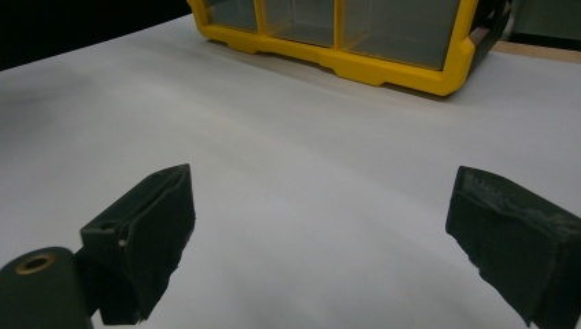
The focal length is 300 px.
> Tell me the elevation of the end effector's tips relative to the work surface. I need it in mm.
73 mm.
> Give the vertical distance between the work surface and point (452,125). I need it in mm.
0 mm.
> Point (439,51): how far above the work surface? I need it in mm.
44 mm.
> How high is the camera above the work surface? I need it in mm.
155 mm.
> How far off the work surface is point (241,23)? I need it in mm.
35 mm.
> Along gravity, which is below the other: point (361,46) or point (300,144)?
Point (300,144).
